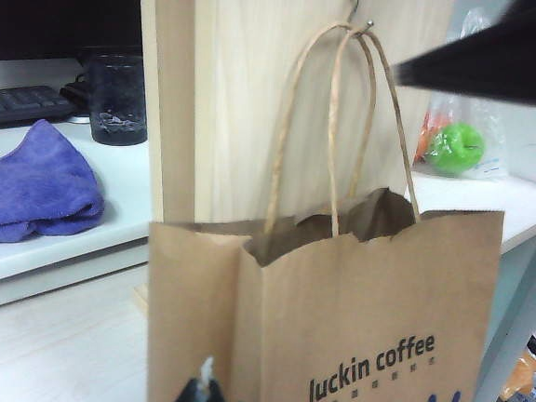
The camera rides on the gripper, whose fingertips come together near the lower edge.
Q1. How far do the fingertips need to slide left or right to match up with the purple cloth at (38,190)? In meters, please. Digits only. Positive means right.
A1. -0.163

Q2. Along the direction of approach, how far does the purple cloth lie ahead of the tips? In meters, please. Digits only.
A2. 0.251

